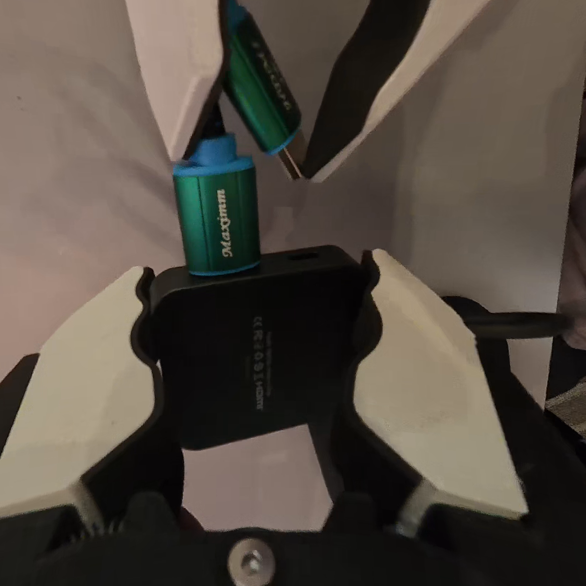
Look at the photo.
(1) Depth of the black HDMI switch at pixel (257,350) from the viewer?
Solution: 11.1 centimetres, roughly.
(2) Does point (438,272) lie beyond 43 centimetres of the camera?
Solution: no
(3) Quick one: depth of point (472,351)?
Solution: The camera is 9.1 centimetres from point (472,351).
